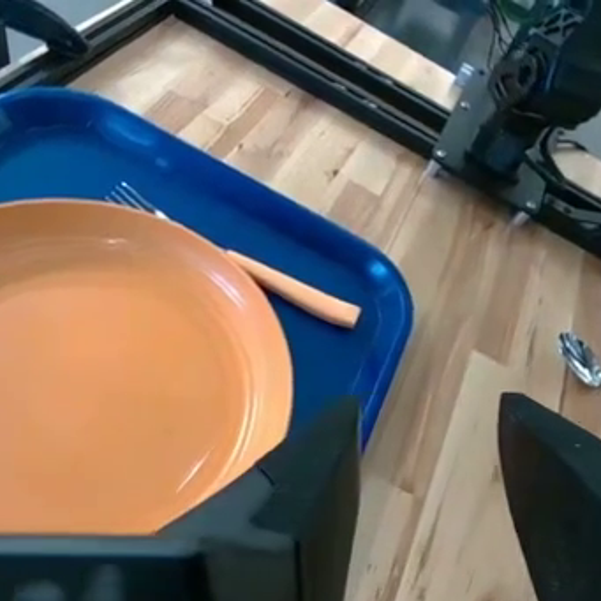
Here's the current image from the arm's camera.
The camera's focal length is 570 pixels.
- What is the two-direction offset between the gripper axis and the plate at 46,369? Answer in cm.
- Left 21.7 centimetres, then down 8.9 centimetres.
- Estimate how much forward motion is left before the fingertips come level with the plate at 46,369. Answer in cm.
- Roughly 21.7 centimetres.
